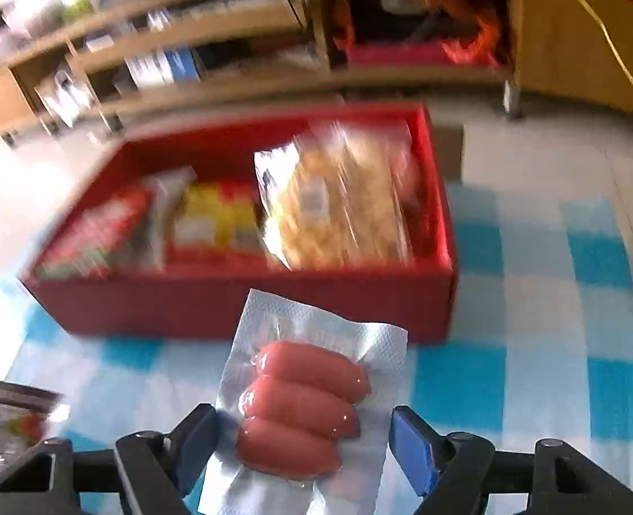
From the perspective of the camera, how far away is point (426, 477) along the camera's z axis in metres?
0.092

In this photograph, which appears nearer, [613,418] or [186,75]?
[613,418]

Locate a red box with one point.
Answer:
(235, 305)

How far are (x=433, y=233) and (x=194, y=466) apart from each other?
0.703 feet

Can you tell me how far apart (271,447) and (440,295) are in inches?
5.02

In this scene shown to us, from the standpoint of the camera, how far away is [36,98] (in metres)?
1.187

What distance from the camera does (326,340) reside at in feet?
0.483

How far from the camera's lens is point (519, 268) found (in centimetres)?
27.5

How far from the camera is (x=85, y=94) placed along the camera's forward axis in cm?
107.5

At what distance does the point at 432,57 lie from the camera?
2.566ft

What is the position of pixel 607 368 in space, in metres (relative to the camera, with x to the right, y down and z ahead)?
(0.185, 0.062, 0.211)

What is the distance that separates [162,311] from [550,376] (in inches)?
9.62

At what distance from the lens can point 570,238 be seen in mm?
286

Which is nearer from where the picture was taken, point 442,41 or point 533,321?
point 533,321

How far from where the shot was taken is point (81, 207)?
1.009ft

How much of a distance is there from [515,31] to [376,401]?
84.0 cm

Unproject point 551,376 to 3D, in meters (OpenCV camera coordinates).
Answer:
(0.143, 0.067, 0.217)
